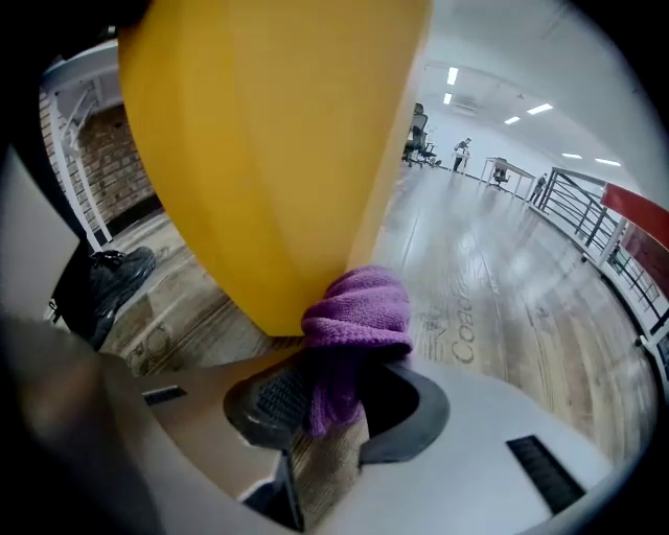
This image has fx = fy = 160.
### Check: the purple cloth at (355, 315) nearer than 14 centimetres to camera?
yep

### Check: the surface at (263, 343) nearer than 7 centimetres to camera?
nope

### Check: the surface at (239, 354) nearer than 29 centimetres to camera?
yep

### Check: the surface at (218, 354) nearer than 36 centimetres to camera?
yep

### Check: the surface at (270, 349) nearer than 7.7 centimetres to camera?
nope

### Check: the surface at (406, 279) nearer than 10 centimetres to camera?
nope

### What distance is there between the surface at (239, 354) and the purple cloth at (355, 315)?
approx. 16.0 centimetres

